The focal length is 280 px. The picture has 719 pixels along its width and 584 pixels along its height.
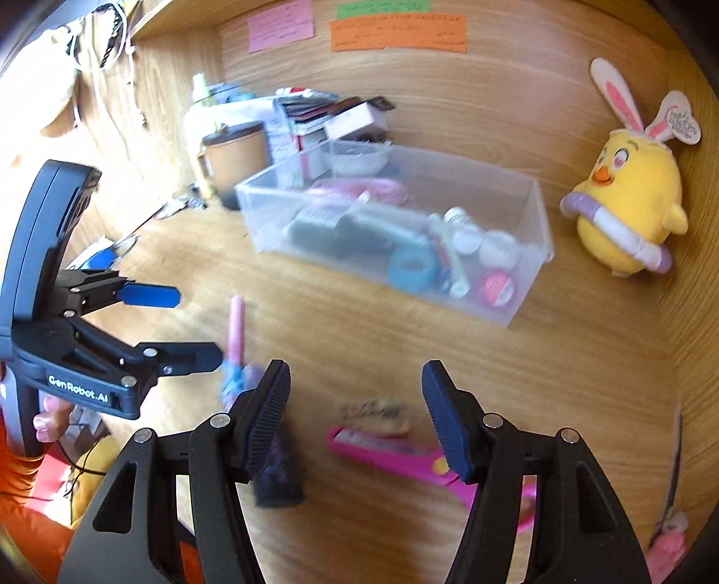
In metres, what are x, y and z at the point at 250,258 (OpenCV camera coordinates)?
(-0.107, -0.041, 0.274)

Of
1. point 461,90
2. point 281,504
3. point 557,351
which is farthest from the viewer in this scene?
point 461,90

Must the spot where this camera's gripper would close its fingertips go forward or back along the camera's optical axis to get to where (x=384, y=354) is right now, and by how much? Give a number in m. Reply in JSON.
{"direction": "forward", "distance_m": 0.057}

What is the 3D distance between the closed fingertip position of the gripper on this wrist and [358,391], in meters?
0.044

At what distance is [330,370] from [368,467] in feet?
0.227

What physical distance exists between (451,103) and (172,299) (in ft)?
1.385

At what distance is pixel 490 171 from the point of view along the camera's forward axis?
250mm

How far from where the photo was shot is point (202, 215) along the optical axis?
1.199 feet

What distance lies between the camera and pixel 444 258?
7.11 inches

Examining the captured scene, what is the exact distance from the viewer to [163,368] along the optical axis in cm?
11.3

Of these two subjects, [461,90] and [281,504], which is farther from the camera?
[461,90]

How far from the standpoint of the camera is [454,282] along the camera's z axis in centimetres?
19.0

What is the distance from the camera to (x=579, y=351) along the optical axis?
167mm

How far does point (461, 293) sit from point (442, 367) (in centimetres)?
10.6

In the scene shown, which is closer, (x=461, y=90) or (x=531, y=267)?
(x=531, y=267)

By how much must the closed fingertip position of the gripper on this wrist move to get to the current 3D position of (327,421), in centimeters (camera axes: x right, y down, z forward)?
(-1.7, 3.7, 2.4)

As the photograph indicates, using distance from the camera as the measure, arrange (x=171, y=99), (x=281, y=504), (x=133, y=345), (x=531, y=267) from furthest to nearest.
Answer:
(x=171, y=99)
(x=133, y=345)
(x=531, y=267)
(x=281, y=504)

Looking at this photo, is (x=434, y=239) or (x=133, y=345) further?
(x=133, y=345)

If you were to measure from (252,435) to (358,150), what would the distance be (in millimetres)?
334

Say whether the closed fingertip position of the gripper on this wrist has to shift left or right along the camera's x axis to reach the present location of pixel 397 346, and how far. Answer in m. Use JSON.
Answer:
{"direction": "right", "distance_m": 0.029}

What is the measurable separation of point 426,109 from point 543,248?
1.021 ft

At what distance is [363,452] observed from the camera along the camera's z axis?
12.4 centimetres

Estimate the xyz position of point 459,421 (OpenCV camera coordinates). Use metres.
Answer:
(0.032, 0.037, 0.073)

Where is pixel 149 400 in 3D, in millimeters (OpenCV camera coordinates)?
(-157, 79, 159)

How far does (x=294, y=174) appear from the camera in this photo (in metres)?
0.283

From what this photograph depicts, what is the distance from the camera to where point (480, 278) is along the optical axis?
0.577ft

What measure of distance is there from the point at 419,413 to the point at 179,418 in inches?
6.33
